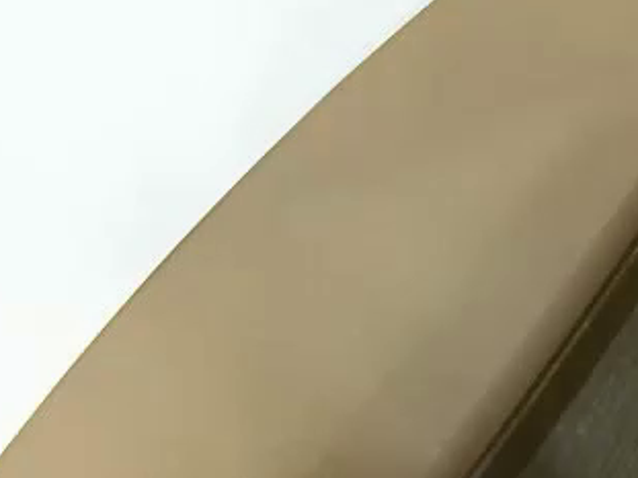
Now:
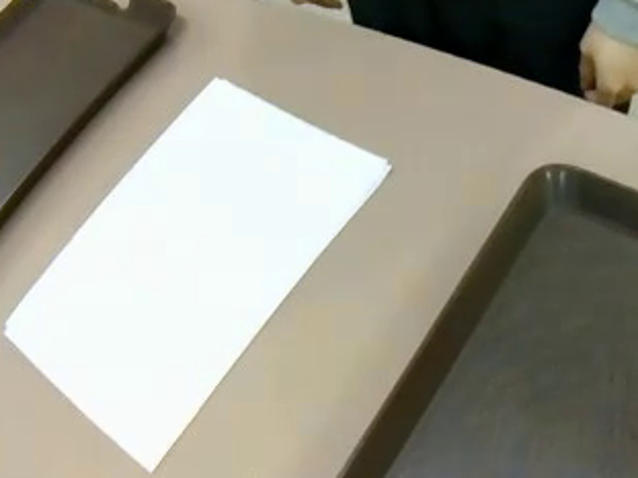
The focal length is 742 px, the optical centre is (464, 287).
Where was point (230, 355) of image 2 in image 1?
[136, 267]
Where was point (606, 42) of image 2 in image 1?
out of view
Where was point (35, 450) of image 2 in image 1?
out of view
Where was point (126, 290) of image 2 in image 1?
out of view
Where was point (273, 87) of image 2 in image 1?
out of view
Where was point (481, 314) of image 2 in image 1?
out of view
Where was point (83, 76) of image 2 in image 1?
out of view
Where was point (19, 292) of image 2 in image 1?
out of view
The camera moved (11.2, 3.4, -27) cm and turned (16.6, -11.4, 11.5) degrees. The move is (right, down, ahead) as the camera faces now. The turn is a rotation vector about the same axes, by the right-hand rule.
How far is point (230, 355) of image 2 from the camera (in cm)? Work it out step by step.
In image 1: (136, 267)
Lens distortion: too large to triangulate
Estimated depth ≈ 52.3 cm
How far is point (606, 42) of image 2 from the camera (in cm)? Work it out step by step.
In image 1: out of view, so can't triangulate
Estimated depth ≈ 67.3 cm
